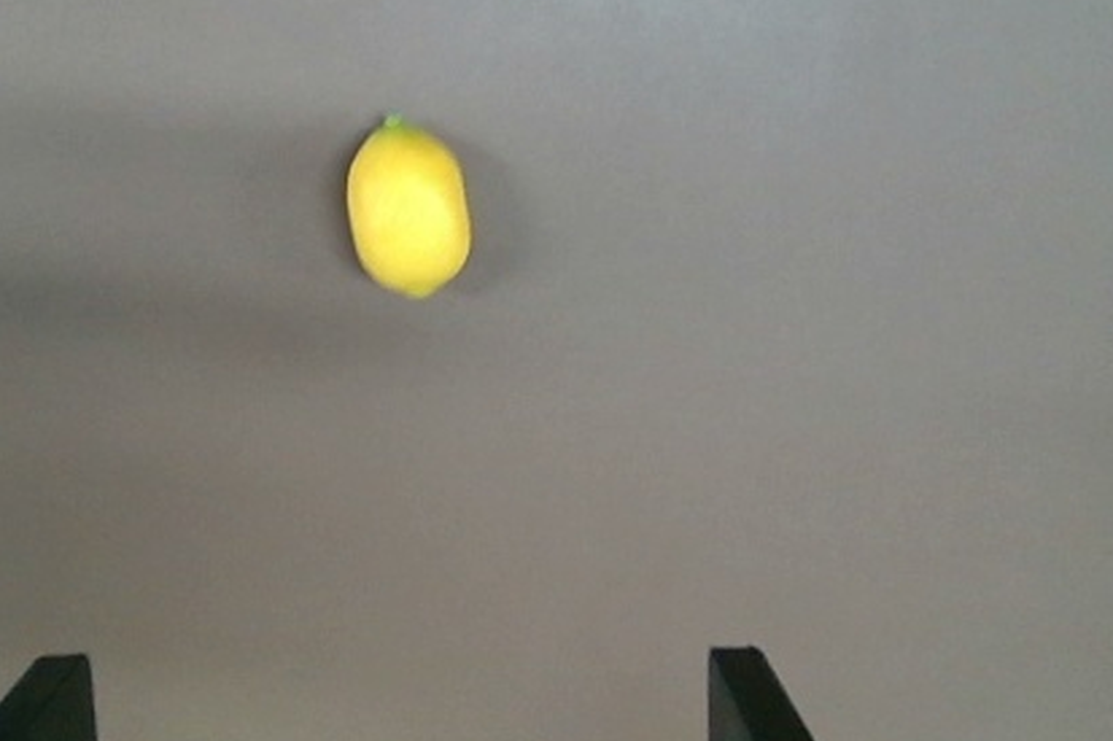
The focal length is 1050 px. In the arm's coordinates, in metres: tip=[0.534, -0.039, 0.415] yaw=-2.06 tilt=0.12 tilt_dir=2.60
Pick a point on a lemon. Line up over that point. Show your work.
Lemon: pixel (408, 214)
Spot straight below the gripper: (447, 235)
Error right in the picture ≈ -0.020 m
Error up in the picture ≈ 0.011 m
Picture right, in the arm's axes = (cos(yaw), sin(yaw)) = (cos(-2.06), sin(-2.06)) = (-0.470, -0.883)
Picture up, in the arm's axes = (-sin(yaw), cos(yaw)) = (0.883, -0.470)
Move = error right × picture right + error up × picture up = -0.020 × (-0.470, -0.883) + 0.011 × (0.883, -0.470) = (0.019, 0.012) m
Target = tip + move = (0.534, -0.039) + (0.019, 0.012) = (0.553, -0.027) m
Distance to move = √(0.019² + 0.012²) = 0.022 m
Lined up already (within 0.02 m)? 0.022 ≥ 0.02, so no
